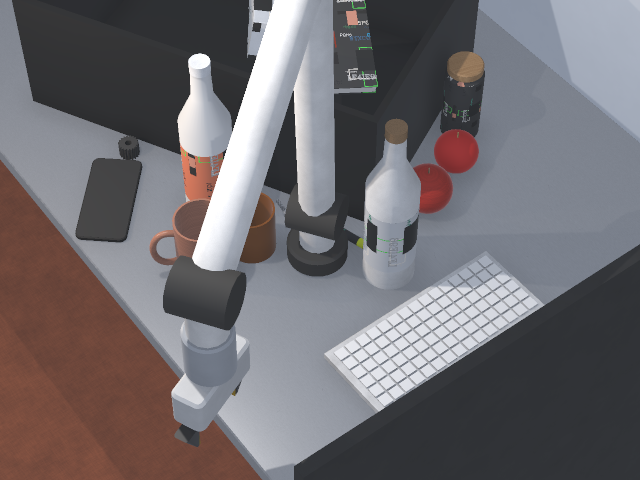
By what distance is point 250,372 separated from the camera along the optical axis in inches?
80.98

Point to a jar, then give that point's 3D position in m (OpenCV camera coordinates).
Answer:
(462, 93), at (0.215, -0.221, 2.241)

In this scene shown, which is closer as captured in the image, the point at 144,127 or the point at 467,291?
the point at 467,291

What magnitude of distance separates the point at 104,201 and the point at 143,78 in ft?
0.640

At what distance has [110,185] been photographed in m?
2.263

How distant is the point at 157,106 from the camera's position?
225.1cm

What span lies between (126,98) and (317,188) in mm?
407

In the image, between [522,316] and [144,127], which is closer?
[522,316]

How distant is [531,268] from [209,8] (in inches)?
29.46

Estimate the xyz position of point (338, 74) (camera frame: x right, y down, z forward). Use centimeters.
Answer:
(2.7, -24.4, 218.3)

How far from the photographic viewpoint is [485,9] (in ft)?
8.599

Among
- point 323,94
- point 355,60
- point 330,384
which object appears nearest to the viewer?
point 323,94

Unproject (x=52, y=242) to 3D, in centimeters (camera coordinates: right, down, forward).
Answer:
(-60.8, 0.6, 337.3)

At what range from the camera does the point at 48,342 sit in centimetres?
319.8

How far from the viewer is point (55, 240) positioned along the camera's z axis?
3.377 m

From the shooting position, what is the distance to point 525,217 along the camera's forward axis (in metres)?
2.234

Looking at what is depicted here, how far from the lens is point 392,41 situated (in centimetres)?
247.2

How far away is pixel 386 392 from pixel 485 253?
11.25 inches
